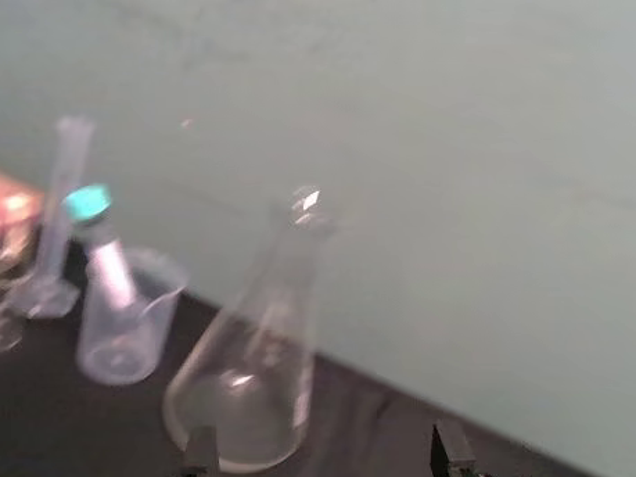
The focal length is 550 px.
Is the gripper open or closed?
It's open

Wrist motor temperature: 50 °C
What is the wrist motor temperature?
50 °C

What's the camera's distance to the conical flask at 248,366?
Depth: 297 mm.

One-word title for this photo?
Glassware

490 mm — is the spot at pixel 279,467 closer than that to the camera? True or false?
True.

Which has the larger depth value, the spot at pixel 136,264 or the spot at pixel 212,137?
The more distant is the spot at pixel 212,137.

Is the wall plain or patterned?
Mostly plain, faintly smudged

